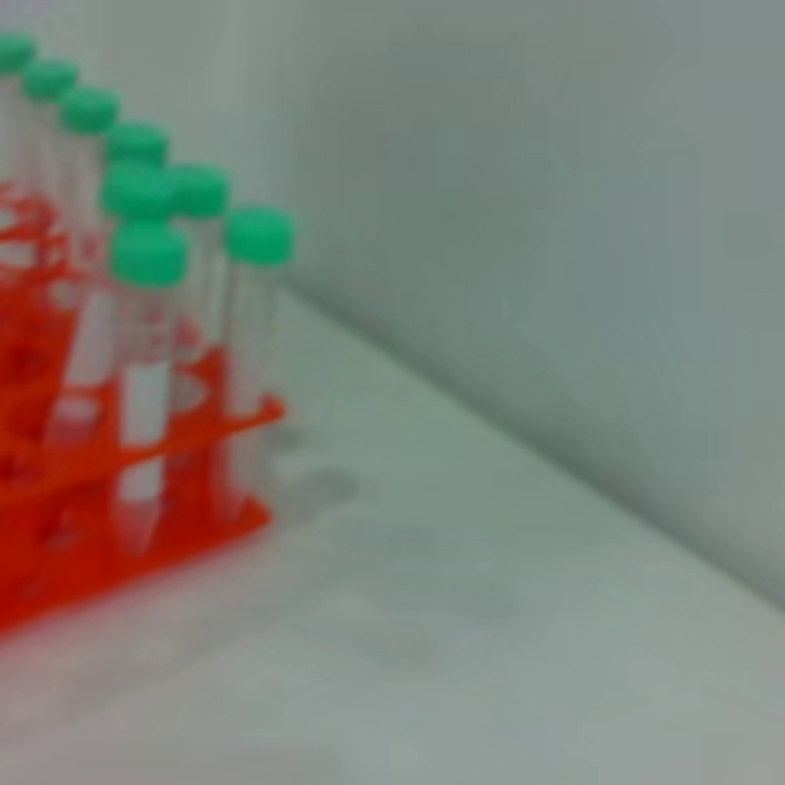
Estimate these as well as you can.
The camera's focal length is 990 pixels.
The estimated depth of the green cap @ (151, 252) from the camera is 27 centimetres.
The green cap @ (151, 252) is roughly 2 centimetres across.
